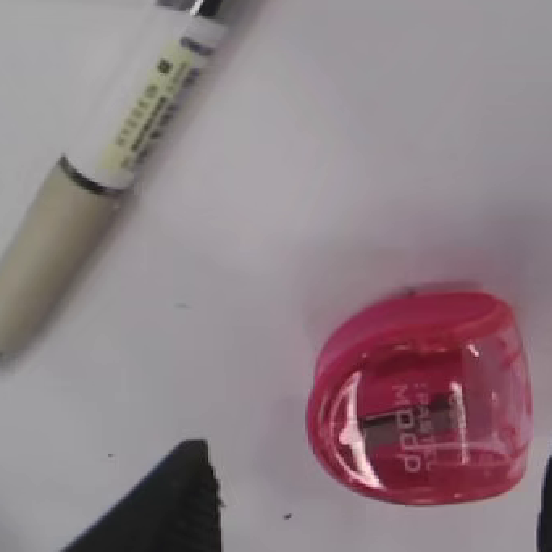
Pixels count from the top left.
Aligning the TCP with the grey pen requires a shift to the left.
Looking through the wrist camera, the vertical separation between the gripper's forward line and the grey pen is 3 centimetres up.
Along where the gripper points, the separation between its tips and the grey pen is 3 centimetres.
